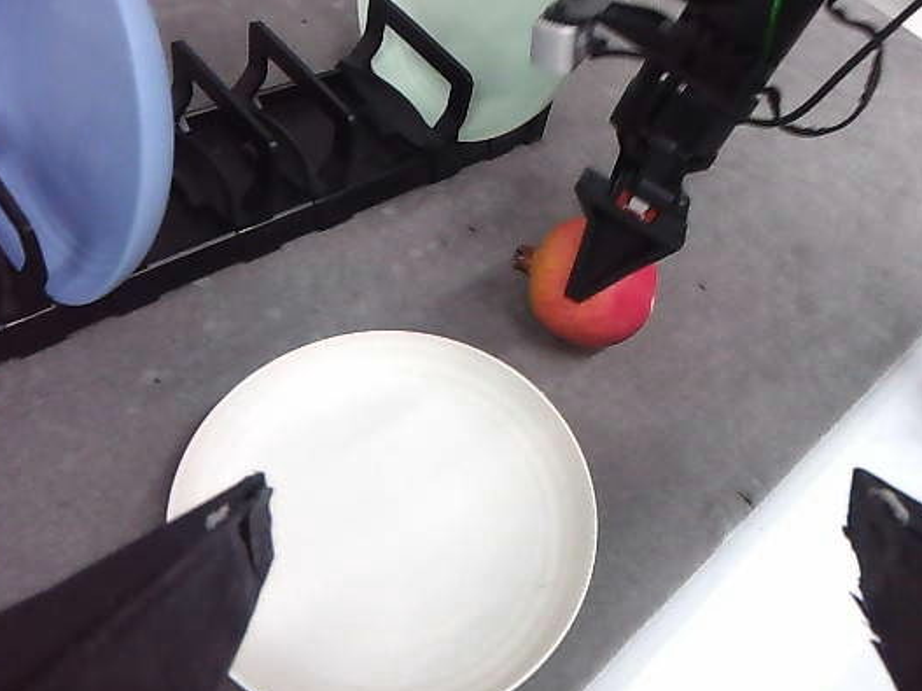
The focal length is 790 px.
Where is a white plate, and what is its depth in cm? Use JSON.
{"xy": [436, 508], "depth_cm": 41.8}
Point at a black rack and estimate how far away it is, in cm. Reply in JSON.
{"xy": [312, 168], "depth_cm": 51.7}
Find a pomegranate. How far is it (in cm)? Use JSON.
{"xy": [611, 317], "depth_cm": 47.0}
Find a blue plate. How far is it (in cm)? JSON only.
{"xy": [74, 76], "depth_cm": 41.2}
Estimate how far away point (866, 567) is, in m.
0.114
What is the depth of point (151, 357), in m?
0.434
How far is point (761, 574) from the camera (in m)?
0.448
